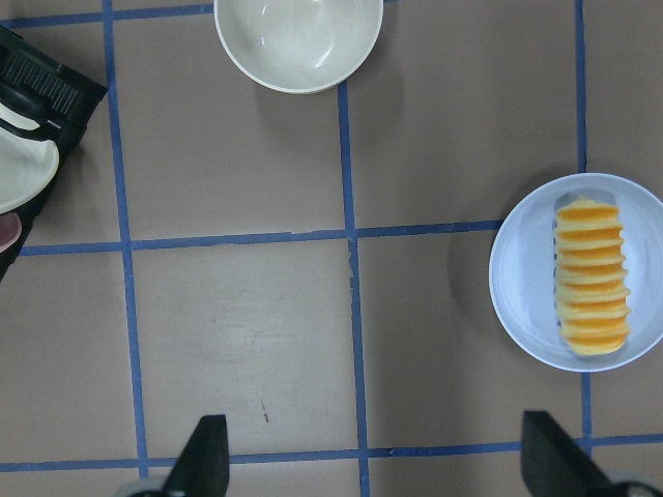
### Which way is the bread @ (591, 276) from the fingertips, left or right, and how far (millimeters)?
230 mm right

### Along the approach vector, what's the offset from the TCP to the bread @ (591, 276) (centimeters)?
30.1 cm

